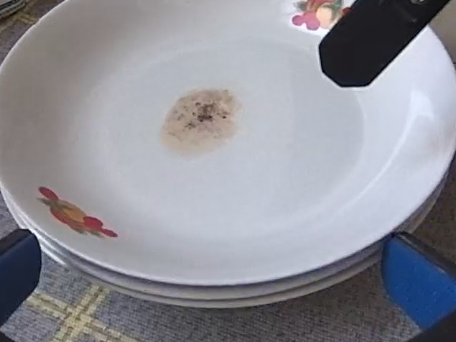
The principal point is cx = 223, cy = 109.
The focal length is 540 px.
1. What are the coordinates, in centimeters, of the brown speckled residue in a camera-centered frame with axes x right, y down, z forward?
(-0.5, 0.6, 22.3)
